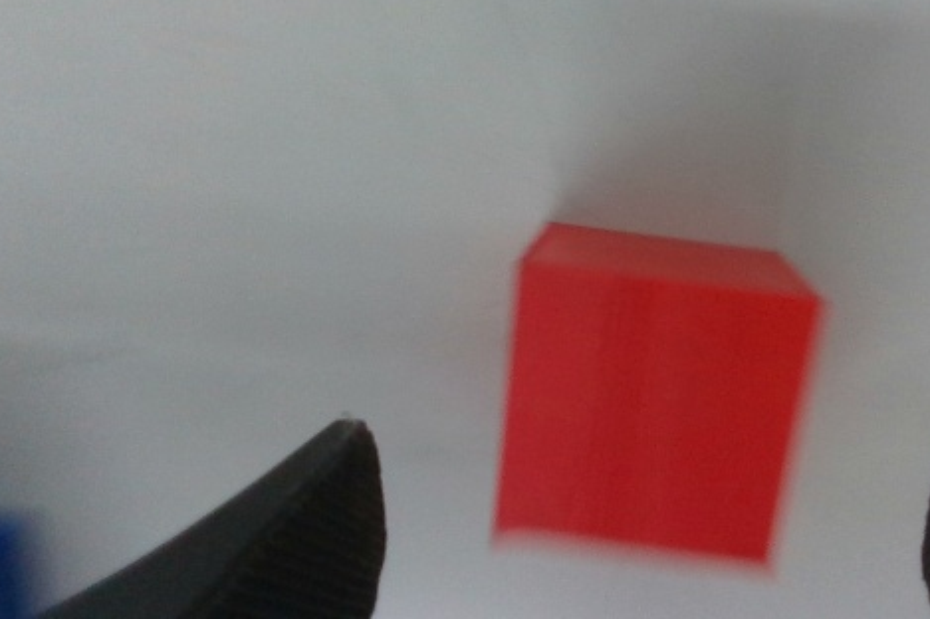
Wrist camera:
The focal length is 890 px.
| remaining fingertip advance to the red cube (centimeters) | 2.7 |
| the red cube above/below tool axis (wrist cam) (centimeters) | up by 1.5 |
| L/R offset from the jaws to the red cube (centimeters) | right by 0.4 |
